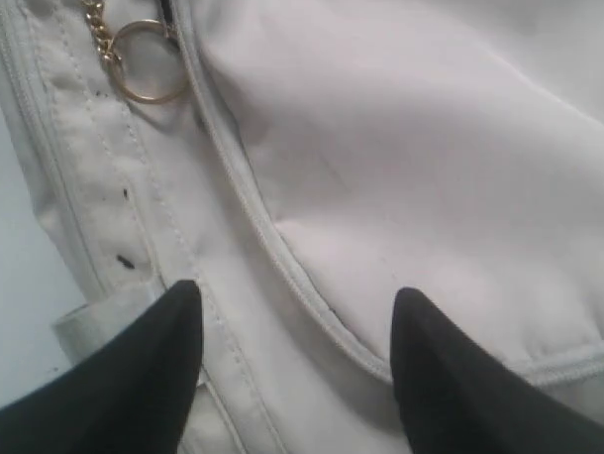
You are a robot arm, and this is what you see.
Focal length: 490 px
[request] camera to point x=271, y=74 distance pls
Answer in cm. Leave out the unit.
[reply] 19.5
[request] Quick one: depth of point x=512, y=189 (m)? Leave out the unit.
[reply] 0.198
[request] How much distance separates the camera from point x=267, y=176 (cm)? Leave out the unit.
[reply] 20.5
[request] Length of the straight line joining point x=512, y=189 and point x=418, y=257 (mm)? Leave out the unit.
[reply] 47
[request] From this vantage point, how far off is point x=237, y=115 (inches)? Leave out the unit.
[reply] 8.0
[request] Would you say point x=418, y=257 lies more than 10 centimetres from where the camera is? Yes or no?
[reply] Yes
